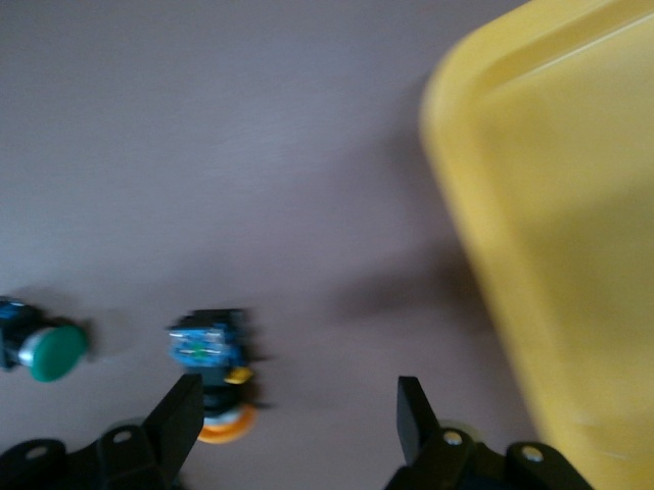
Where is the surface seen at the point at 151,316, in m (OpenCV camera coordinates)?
(-0.120, 0.047, 0.265)

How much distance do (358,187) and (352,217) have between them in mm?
17

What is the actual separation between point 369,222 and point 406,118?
5.6 cm

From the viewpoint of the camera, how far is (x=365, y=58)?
19.4 cm

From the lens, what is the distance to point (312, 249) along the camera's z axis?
0.228 metres

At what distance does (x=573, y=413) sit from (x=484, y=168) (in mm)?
138

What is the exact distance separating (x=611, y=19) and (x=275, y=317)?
8.65 inches

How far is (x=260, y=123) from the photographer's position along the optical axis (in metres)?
0.214

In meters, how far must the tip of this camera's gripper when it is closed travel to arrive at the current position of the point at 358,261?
0.084

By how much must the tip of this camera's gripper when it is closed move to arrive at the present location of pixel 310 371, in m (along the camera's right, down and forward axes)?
(-0.002, 0.019, 0.087)

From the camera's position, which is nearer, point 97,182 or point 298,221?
point 298,221

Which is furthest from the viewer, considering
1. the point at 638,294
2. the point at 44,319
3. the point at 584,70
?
the point at 44,319

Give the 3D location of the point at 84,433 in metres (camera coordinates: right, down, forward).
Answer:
(-0.193, 0.147, 0.309)

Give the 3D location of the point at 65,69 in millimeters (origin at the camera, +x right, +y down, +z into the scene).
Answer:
(-155, -104, 230)

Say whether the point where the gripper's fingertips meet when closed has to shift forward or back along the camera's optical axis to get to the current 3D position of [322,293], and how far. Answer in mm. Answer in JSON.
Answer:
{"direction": "forward", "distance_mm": 71}

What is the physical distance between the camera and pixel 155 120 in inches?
8.93

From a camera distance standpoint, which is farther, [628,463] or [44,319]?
[44,319]

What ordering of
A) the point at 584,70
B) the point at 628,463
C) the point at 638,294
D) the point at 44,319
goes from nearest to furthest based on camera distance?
the point at 584,70 → the point at 638,294 → the point at 628,463 → the point at 44,319

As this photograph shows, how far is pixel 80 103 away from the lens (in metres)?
0.234

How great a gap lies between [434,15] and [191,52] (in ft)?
0.416

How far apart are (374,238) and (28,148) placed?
0.227 meters

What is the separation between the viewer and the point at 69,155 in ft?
0.803

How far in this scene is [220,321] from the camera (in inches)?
9.20

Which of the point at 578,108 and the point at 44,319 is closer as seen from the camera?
the point at 578,108

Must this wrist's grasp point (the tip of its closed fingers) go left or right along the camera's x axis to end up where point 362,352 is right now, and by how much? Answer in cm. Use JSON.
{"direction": "right", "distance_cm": 3.1}

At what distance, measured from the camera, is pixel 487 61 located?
156 millimetres

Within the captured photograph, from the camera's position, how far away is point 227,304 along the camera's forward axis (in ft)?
0.822
